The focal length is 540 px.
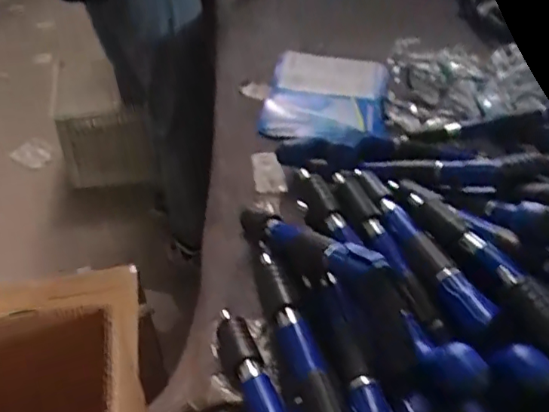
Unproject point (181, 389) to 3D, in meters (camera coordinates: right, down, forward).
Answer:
(-0.108, 0.212, 0.623)

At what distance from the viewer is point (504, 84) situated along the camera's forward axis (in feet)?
3.049

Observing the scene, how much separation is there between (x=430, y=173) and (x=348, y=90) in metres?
0.399

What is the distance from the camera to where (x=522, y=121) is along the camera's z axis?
861 millimetres

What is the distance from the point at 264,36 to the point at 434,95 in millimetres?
354

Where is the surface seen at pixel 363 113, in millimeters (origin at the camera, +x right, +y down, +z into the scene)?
(158, -163, 952)

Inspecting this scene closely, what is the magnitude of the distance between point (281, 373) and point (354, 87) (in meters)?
0.639

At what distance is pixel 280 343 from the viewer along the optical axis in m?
0.557

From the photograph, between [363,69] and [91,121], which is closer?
[363,69]

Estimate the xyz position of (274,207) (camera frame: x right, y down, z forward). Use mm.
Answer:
(1, 2, 763)

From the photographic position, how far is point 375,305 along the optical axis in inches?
20.27

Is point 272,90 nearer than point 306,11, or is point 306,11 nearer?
point 272,90

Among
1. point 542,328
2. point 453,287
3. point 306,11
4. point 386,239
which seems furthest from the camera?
point 306,11

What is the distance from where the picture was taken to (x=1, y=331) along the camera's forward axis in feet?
1.363

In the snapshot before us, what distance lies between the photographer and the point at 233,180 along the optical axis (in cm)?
85.9

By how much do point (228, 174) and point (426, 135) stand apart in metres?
0.325

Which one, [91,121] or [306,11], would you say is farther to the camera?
[91,121]

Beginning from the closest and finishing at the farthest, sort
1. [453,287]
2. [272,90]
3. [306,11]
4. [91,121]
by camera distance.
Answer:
[453,287], [272,90], [306,11], [91,121]

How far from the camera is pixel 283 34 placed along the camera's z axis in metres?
1.140

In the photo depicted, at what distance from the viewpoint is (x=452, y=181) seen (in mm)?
677

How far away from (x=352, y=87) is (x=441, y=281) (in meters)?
0.581

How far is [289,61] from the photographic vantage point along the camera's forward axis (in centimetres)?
104.1

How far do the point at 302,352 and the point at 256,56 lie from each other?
67.2 centimetres
